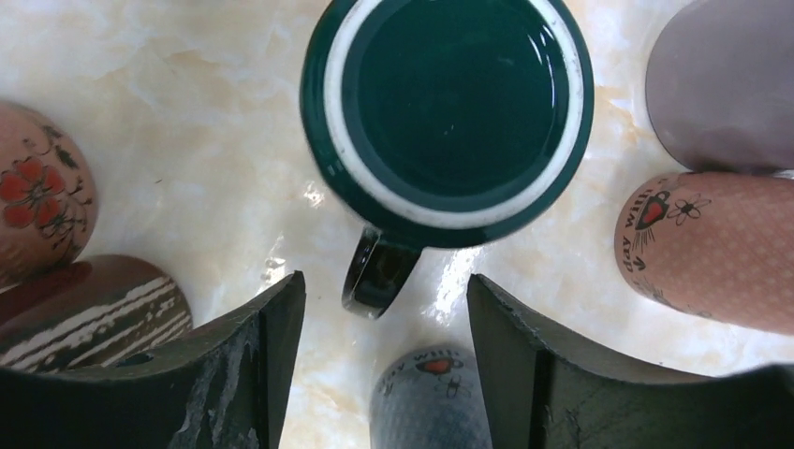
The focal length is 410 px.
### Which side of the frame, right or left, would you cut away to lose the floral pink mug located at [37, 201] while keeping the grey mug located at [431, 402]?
Left.

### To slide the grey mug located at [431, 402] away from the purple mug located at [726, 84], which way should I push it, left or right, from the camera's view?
Left.

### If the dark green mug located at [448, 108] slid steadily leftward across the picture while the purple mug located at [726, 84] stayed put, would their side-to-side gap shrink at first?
No.

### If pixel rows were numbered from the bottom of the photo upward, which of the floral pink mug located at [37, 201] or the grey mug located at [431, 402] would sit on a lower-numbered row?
The grey mug.

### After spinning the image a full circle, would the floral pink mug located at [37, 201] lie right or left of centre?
Left.

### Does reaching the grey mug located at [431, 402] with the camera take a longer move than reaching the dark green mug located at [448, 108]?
Yes.

